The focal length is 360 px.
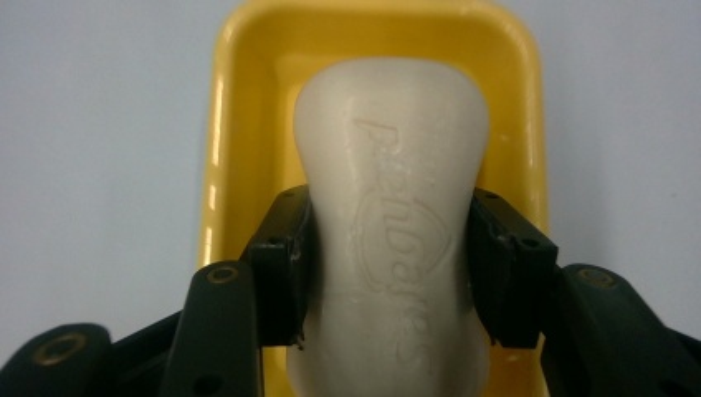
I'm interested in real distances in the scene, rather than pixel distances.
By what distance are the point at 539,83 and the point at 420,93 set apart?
4.8 centimetres

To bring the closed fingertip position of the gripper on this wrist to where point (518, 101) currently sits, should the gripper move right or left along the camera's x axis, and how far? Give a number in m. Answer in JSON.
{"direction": "right", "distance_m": 0.040}

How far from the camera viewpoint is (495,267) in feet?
0.238

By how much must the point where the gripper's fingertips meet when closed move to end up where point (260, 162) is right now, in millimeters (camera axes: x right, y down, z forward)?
(-37, -18, 2)

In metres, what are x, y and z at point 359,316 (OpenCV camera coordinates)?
(0.002, 0.023, 0.071)

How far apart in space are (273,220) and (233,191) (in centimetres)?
3.1

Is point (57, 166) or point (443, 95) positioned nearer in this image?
point (443, 95)

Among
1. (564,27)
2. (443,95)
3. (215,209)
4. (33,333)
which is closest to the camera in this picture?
(443,95)

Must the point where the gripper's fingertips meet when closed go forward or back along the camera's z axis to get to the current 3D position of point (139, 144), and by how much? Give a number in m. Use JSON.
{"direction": "forward", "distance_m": 0.018}

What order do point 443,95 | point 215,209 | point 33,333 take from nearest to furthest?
1. point 443,95
2. point 215,209
3. point 33,333

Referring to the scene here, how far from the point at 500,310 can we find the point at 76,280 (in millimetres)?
136

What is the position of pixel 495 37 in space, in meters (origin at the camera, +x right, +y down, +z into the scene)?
(0.043, -0.047, 0.105)

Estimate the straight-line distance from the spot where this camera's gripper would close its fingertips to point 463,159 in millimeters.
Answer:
41

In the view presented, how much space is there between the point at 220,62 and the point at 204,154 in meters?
0.042

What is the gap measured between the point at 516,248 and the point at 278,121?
0.282ft

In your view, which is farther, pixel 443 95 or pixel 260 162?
pixel 260 162

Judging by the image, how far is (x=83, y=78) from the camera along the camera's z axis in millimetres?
132

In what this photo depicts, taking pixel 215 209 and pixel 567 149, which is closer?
pixel 215 209

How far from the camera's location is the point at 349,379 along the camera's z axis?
0.235 ft

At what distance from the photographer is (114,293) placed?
0.124m

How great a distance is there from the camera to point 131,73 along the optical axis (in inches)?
5.23

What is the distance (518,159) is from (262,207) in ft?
0.257

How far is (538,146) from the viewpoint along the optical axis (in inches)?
3.92

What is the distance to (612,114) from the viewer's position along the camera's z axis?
0.464 feet

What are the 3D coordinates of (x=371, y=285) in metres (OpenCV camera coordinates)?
(0.004, 0.017, 0.071)

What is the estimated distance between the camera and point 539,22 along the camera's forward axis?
14.4 centimetres

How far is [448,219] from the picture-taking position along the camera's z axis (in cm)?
7.5
